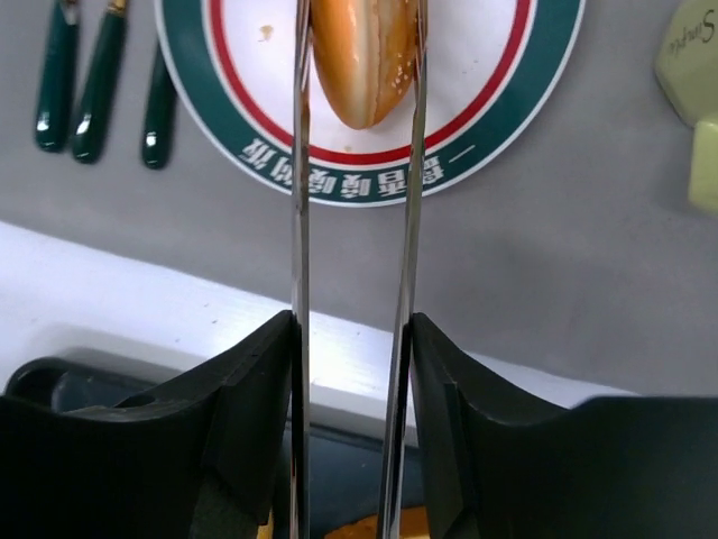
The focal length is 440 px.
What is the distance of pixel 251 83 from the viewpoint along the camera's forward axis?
0.229 metres

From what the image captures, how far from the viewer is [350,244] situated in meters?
0.237

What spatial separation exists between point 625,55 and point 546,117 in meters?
0.044

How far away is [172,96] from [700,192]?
253 mm

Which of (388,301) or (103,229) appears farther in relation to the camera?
(103,229)

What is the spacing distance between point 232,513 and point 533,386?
0.651 ft

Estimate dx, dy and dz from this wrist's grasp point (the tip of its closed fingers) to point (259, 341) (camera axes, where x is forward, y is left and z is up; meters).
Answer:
(-0.034, 0.023, -0.001)

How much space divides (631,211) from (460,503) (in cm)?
19.6

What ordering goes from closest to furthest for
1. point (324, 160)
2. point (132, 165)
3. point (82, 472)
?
point (82, 472)
point (324, 160)
point (132, 165)

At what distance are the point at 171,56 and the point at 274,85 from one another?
0.170 ft

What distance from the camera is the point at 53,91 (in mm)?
245

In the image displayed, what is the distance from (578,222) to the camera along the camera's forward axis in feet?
0.714

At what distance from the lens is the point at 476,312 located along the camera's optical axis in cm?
23.1

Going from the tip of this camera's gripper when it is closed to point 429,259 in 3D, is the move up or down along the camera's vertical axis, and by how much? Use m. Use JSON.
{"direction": "up", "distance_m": 0.022}

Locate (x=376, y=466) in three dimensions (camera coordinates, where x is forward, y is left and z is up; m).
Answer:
(0.267, -0.005, -0.122)

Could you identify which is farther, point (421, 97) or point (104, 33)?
point (104, 33)

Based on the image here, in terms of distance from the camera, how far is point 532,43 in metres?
0.200

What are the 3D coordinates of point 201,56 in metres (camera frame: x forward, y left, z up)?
(0.224, 0.086, 0.107)

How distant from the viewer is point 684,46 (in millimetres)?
170

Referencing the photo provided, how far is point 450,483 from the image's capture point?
0.250ft

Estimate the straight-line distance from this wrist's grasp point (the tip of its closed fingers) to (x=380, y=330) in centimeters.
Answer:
10.6

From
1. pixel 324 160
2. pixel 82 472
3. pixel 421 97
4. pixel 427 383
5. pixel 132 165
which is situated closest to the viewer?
pixel 82 472

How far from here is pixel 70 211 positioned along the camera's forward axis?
0.261m

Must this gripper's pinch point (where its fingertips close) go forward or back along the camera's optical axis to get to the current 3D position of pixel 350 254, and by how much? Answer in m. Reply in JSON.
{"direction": "forward", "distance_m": 0.088}

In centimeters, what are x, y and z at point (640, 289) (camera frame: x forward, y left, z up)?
(21.6, -13.4, -1.1)

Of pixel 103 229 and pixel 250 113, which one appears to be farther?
pixel 103 229

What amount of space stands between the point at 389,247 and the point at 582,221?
3.83 inches
